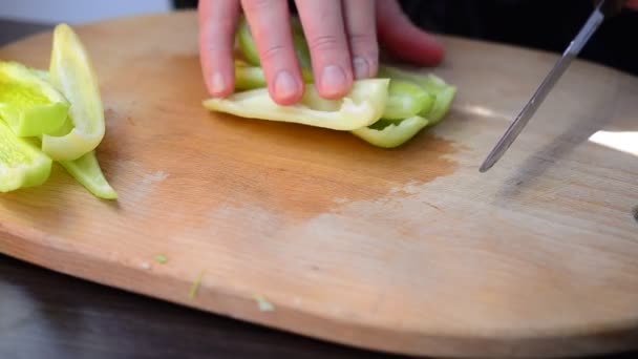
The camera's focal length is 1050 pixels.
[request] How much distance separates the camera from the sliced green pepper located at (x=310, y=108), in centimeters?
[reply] 60.0 centimeters, roughly.
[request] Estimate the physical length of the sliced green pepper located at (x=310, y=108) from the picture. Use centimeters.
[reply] Around 10.0 centimeters long.
